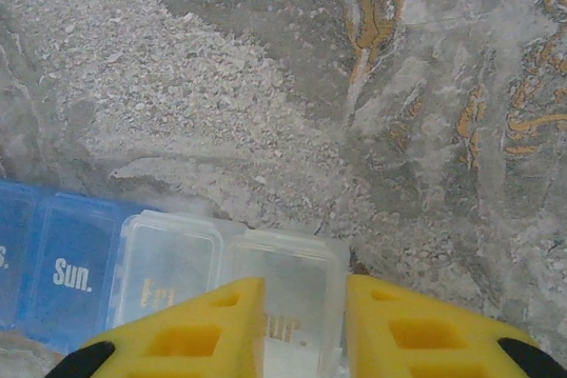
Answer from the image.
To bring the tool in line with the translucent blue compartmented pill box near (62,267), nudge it left.
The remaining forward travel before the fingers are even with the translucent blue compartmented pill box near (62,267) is 1.6 cm.
